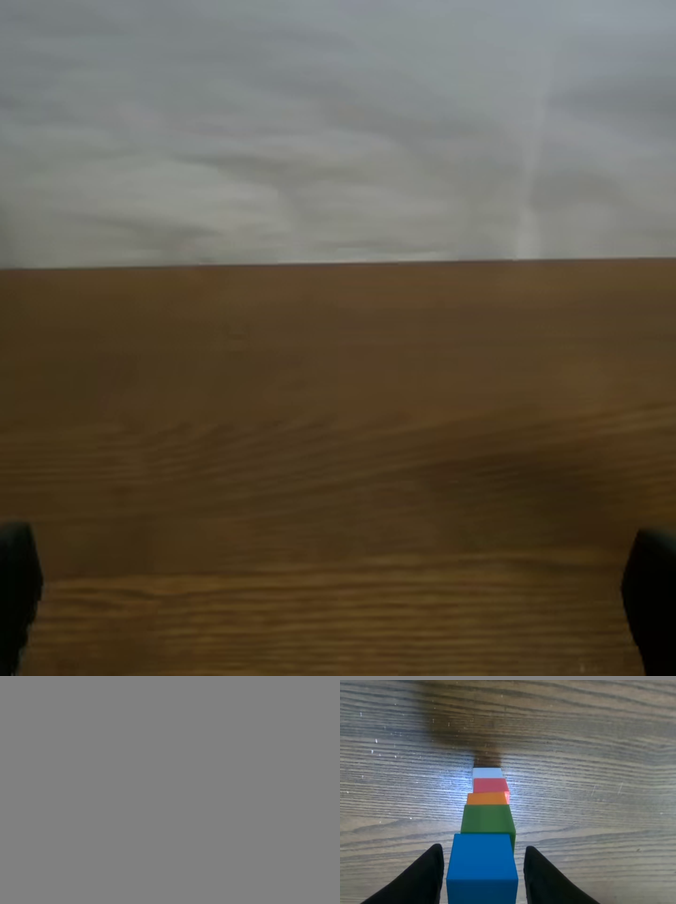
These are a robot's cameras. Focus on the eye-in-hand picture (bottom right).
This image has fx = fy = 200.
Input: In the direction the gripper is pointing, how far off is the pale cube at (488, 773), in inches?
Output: 3.6 in.
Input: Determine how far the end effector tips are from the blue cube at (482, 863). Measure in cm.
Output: 2.0 cm.
